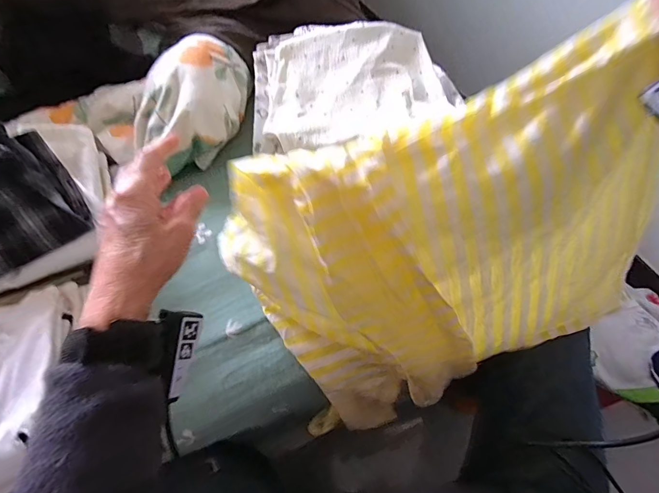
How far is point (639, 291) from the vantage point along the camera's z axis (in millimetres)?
923

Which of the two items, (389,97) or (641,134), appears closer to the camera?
(641,134)

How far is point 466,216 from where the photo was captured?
0.36 meters

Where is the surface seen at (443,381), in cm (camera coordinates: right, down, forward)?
(15.4, 18.2, 49.3)

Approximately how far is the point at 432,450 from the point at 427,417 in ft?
0.31

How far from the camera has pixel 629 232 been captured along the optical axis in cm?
41.4

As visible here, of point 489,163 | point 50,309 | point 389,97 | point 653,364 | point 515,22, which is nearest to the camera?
point 489,163

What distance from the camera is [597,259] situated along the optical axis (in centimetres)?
42.6

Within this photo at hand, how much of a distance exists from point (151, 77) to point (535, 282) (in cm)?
61.3

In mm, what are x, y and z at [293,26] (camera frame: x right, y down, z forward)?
(-66, -412, 716)

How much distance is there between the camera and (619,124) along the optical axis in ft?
1.15

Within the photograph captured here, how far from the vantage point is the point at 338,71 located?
629 millimetres

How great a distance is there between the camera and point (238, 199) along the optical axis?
1.306ft

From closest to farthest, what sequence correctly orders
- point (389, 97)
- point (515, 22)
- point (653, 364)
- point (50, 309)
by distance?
1. point (50, 309)
2. point (389, 97)
3. point (653, 364)
4. point (515, 22)

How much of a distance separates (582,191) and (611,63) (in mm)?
116

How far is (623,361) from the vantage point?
0.67 meters

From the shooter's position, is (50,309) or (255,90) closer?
(50,309)

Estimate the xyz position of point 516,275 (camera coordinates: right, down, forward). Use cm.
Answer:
(20.1, 3.2, 39.7)

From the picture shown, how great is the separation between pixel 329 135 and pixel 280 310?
0.897 ft

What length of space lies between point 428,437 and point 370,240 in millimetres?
997

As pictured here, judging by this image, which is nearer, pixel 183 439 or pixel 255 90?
pixel 183 439

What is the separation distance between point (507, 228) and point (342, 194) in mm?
166

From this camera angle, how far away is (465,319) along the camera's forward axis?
0.42 m
